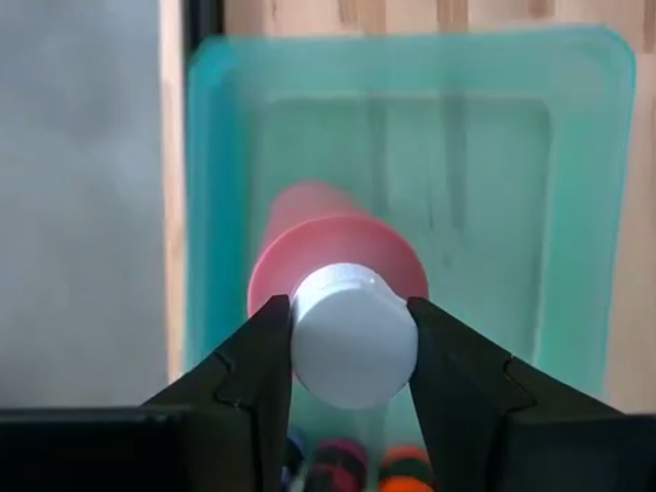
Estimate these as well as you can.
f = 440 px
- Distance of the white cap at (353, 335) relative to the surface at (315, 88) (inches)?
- 7.4 in
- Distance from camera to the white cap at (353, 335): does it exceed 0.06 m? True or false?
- true
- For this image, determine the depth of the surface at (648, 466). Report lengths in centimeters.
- 3.9 cm
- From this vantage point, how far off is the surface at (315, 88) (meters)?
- 0.244 m
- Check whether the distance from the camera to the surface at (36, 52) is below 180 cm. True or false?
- true
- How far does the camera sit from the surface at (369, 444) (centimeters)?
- 26.3 cm
